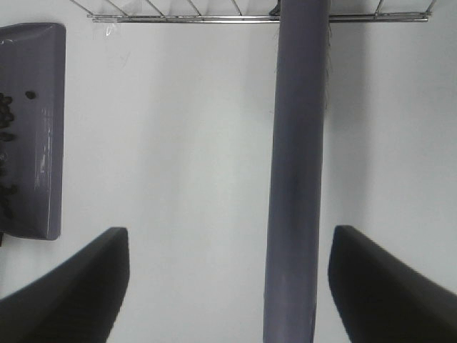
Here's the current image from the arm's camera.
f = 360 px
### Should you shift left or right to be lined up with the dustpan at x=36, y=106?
left

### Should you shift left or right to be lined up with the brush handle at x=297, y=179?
right

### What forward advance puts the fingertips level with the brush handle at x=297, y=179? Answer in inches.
2.8

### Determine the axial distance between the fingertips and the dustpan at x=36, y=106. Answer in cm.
27.4

